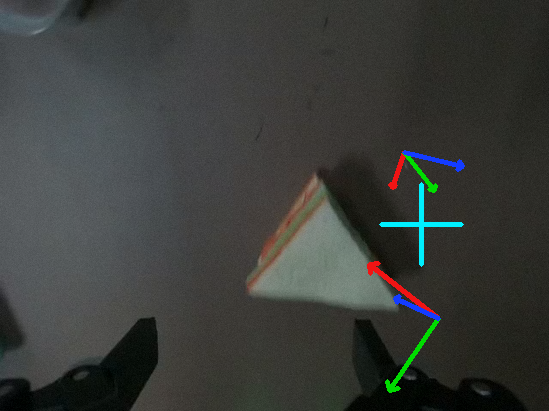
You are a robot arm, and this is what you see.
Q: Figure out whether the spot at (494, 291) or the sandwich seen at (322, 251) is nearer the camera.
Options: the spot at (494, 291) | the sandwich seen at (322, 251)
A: the sandwich seen at (322, 251)
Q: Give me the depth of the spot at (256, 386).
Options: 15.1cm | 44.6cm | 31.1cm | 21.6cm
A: 44.6cm
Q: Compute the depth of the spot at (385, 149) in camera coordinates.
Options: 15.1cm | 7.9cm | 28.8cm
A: 28.8cm
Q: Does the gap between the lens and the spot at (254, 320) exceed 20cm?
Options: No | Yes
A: Yes
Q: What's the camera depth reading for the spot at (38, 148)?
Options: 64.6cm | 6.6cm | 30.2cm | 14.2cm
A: 30.2cm
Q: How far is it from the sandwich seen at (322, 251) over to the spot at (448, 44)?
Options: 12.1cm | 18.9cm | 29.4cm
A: 18.9cm
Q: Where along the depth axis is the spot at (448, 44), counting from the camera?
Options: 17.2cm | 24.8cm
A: 24.8cm
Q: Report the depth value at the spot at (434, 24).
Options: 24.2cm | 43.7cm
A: 24.2cm
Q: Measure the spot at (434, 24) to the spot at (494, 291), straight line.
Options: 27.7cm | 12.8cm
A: 27.7cm
